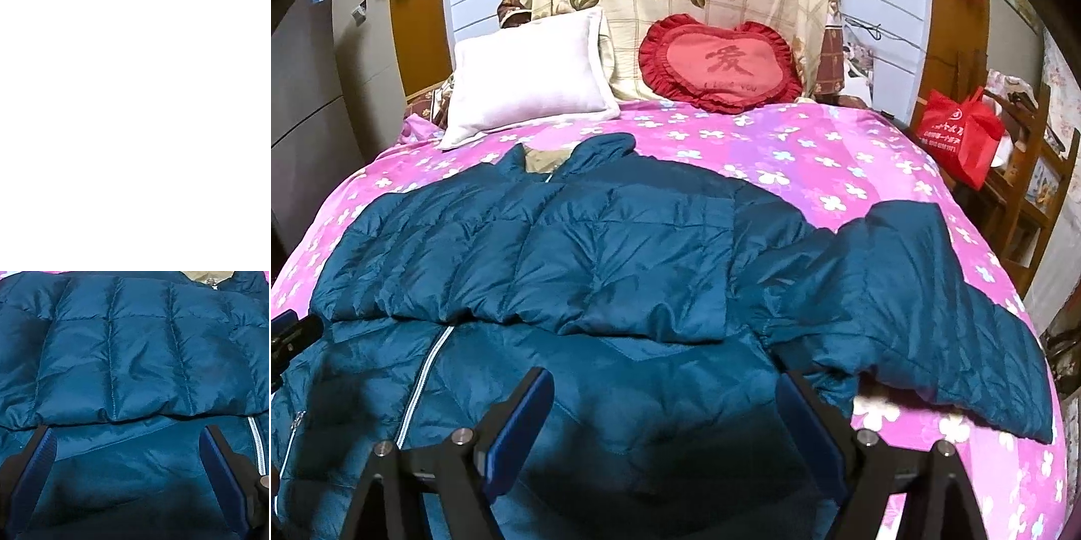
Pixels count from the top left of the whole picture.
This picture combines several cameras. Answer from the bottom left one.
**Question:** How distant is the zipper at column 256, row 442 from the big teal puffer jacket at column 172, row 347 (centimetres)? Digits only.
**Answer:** 11.1

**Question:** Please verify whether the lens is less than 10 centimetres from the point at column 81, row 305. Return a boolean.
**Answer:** False

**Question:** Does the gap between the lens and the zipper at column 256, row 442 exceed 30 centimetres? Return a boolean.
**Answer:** False

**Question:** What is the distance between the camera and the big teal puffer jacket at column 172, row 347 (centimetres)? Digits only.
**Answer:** 22.8

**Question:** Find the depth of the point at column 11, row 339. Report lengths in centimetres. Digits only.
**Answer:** 21.3

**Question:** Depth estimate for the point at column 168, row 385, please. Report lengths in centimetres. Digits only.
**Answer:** 20.4

